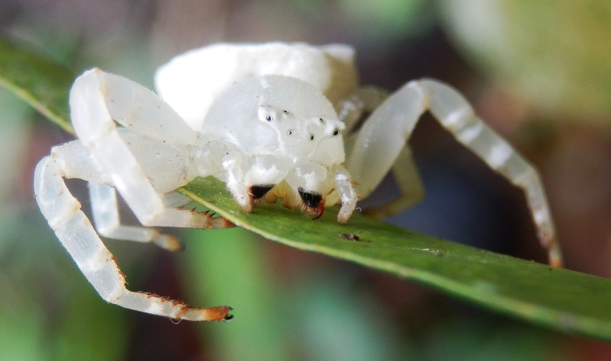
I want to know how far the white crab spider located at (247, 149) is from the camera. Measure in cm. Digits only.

2.0

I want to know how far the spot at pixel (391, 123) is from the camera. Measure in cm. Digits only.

2.3

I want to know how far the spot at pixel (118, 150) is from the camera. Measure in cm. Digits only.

1.7

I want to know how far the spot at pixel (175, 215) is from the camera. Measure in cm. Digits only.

1.7

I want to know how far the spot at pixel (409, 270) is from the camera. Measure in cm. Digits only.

1.3

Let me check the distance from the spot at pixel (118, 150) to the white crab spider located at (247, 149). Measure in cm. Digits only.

0.4

